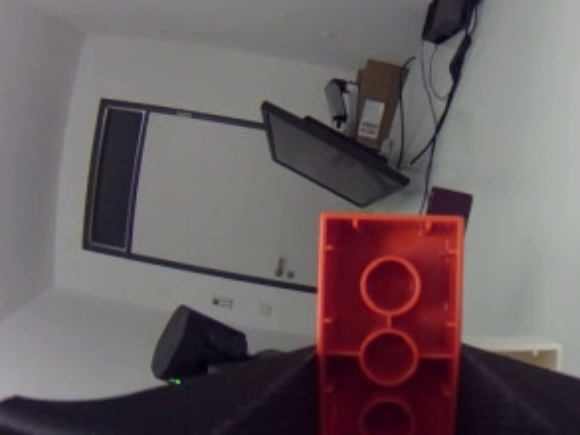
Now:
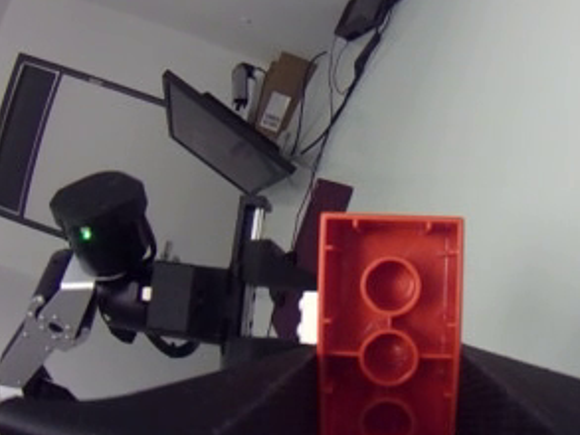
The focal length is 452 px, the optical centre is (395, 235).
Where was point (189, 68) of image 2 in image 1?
[283, 93]
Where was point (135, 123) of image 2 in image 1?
[234, 150]
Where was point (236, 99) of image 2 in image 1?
[335, 117]
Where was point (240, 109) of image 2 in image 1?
[341, 126]
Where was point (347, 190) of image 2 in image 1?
[466, 198]
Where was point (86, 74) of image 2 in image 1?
[173, 108]
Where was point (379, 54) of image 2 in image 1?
[472, 55]
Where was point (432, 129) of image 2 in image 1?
[545, 132]
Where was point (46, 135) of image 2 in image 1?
[144, 173]
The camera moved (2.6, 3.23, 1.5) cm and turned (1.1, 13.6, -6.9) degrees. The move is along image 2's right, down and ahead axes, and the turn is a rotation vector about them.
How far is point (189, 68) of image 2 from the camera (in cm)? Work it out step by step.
Match in image 1: (283, 93)
Lens distortion: too large to triangulate
Depth by eye ≈ 233.9 cm
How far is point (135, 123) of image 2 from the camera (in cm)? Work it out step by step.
Match in image 1: (234, 150)
Lens distortion: too large to triangulate
Depth by eye ≈ 228.2 cm
